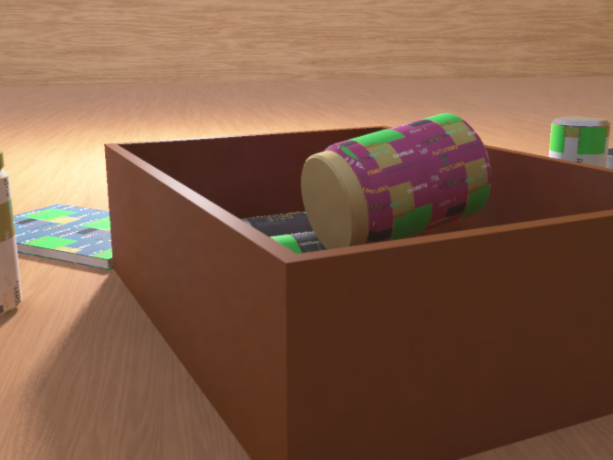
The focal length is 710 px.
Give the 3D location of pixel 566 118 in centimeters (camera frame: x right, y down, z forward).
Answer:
(25.4, -10.9, 70.6)

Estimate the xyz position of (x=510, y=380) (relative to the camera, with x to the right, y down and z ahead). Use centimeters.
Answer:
(10.6, 7.8, 37.4)

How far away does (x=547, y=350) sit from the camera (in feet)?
1.252

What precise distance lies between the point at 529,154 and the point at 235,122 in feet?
4.493

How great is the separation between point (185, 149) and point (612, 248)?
0.408m

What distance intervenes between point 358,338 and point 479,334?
70 mm

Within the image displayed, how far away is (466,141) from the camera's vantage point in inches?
21.75

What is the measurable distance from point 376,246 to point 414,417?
0.092 m

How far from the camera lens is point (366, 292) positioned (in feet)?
1.052

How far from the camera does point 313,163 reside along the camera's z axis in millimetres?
544

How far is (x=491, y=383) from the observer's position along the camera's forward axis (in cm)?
36.9

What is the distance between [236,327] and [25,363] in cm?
19.4

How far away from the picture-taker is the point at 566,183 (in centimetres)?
53.9

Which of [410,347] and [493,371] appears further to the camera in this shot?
[493,371]

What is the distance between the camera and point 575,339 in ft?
1.277

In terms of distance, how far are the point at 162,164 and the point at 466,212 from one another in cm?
28.3

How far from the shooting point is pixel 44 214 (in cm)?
84.5

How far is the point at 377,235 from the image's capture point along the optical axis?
0.528 meters

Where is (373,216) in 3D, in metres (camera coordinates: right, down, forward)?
(0.049, -0.010, 0.520)
